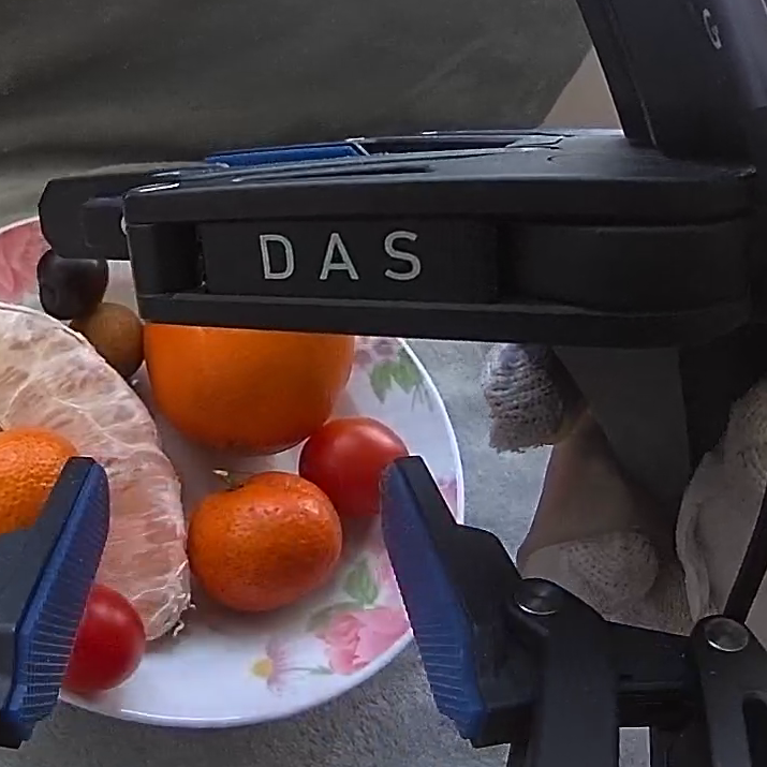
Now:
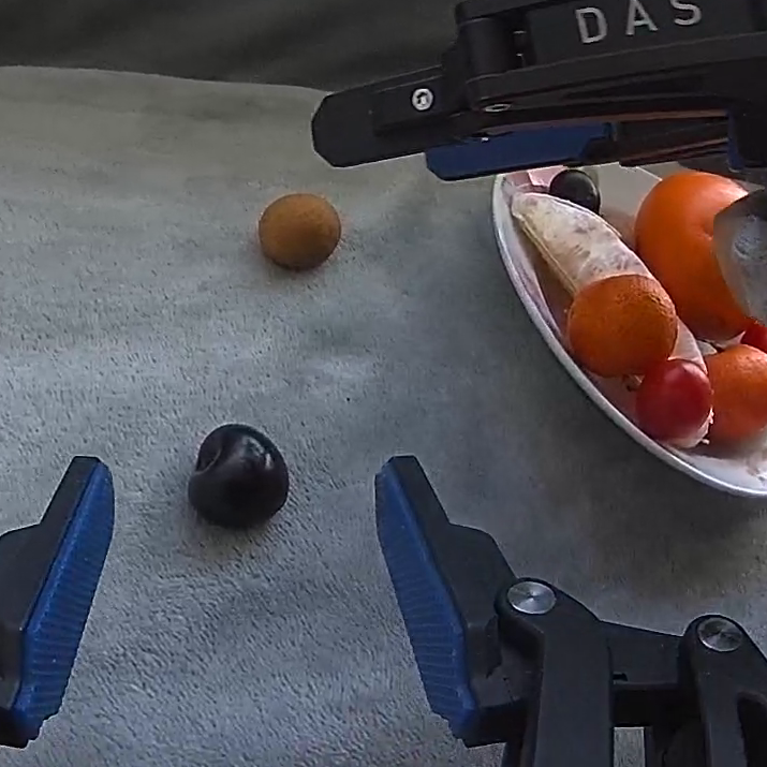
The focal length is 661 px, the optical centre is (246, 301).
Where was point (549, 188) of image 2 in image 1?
[30, 281]
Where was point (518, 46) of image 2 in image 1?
moved
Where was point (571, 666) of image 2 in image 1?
on the gripper
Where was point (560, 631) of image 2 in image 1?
on the gripper
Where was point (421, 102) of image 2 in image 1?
moved
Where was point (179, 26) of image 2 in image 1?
out of view
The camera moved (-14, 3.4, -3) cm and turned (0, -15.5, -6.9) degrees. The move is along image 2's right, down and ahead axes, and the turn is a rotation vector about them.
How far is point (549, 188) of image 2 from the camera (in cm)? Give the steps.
Match in image 1: (30, 281)
Lens distortion: too large to triangulate
Depth ~ 25.1 cm
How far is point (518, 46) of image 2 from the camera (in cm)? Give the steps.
Match in image 1: it moved, so can't triangulate
Depth ~ 9.4 cm
